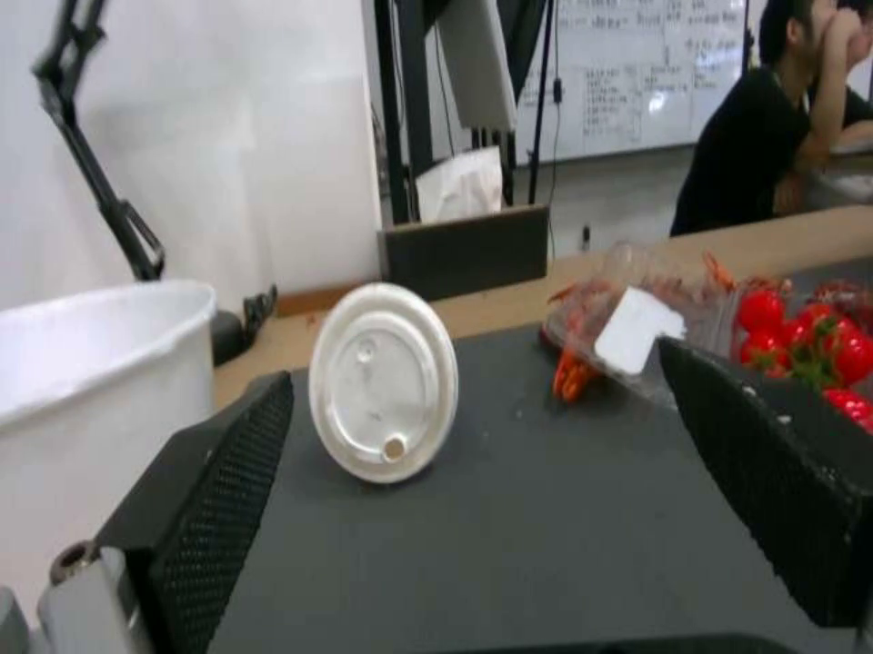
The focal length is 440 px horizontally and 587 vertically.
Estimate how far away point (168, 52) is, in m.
0.565
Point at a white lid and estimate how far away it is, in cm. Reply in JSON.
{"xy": [383, 369], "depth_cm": 24.5}
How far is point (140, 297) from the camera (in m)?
0.336
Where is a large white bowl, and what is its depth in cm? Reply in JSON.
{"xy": [107, 369], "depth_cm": 19.1}
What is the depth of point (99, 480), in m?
0.199
